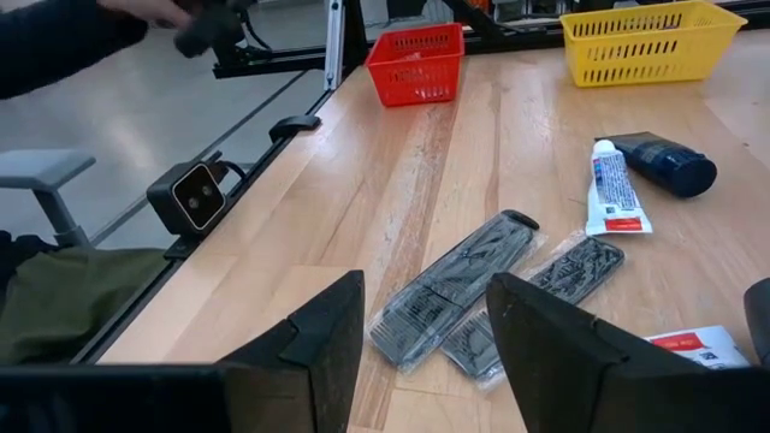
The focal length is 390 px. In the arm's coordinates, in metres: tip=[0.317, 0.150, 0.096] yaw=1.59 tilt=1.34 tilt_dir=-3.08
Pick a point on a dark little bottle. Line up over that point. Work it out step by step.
Dark little bottle: pixel (670, 162)
Spot straight below the gripper: below the picture
Gap right in the picture ≈ 0.175 m
Gap up in the picture ≈ 0.166 m
Picture right, in the arm's axes = (cos(yaw), sin(yaw)) = (cos(1.59), sin(1.59)) = (-0.019, 1.000)
Picture up, in the arm's axes = (-sin(yaw), cos(yaw)) = (-1.000, -0.019)
Move = gap right · picture right + gap up · picture up = 0.175 · (-0.019, 1.000) + 0.166 · (-1.000, -0.019) = (-0.169, 0.172) m
Target = tip + move = (0.317, 0.150) + (-0.169, 0.172) = (0.148, 0.322) m
Length of the move = √((-0.169)² + 0.172²) = 0.241 m
Lined up before moving (within 0.02 m)? 0.241 ≥ 0.02, so no
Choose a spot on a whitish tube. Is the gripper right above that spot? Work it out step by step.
Whitish tube: pixel (614, 187)
Spot straight below the gripper: below the picture
Gap right in the picture ≈ 0.133 m
Gap up in the picture ≈ 0.154 m
Picture right, in the arm's axes = (cos(yaw), sin(yaw)) = (cos(1.59), sin(1.59)) = (-0.019, 1.000)
Picture up, in the arm's axes = (-sin(yaw), cos(yaw)) = (-1.000, -0.019)
Move = gap right · picture right + gap up · picture up = 0.133 · (-0.019, 1.000) + 0.154 · (-1.000, -0.019) = (-0.157, 0.130) m
Target = tip + move = (0.317, 0.150) + (-0.157, 0.130) = (0.160, 0.280) m
Length of the move = √((-0.157)² + 0.130²) = 0.204 m
Lined up (within 0.02 m)? 0.204 ≥ 0.02, so no
